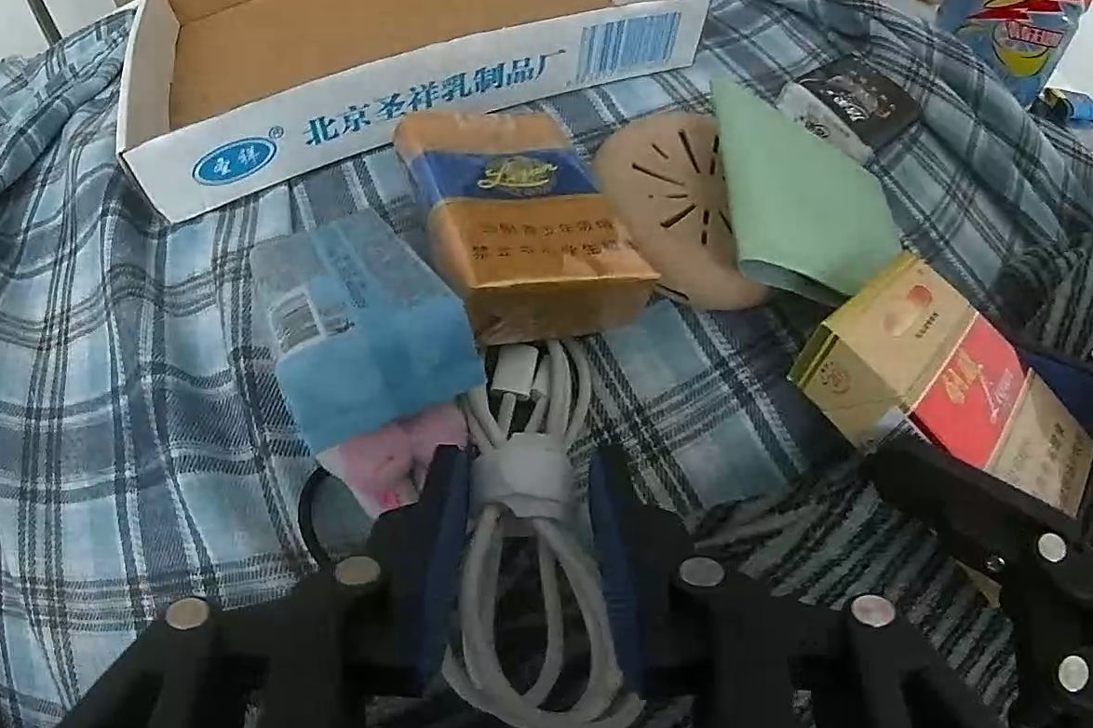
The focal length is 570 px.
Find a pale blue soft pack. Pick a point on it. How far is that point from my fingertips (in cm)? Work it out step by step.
Where the fingertips would meet: pixel (527, 464), depth ≈ 13.1 cm
Pale blue soft pack: pixel (370, 336), depth ≈ 11.1 cm
Forward = object depth − fingertip depth = 11.1 − 13.1 = -2.0 cm
Right of the fingertips ≈ -3.1 cm
Down from the fingertips ≈ -3.0 cm
Distance = √(forward² + right² + down²) = √((-2.0)² + (-3.1)² + (-3.0)²) = 4.8 cm
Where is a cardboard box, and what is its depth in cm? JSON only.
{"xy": [276, 59], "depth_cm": 24.2}
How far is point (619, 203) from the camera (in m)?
0.175
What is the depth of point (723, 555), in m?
0.115
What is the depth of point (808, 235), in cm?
14.6
